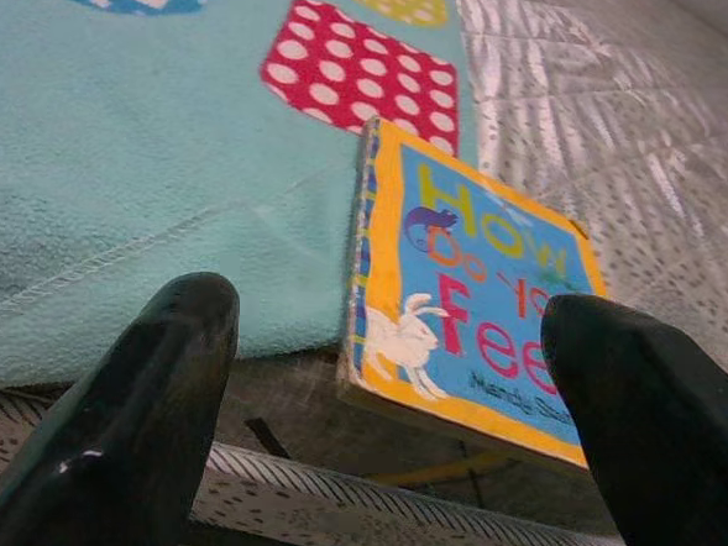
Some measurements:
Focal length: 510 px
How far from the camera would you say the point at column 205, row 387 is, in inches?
Around 3.1 inches
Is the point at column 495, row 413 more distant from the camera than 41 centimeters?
No
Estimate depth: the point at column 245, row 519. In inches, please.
Around 9.0 inches
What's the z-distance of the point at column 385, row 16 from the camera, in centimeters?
Around 38.7 centimeters
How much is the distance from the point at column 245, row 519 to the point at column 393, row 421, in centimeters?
Around 9.1 centimeters
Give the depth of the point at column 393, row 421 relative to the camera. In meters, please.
Around 0.199 meters
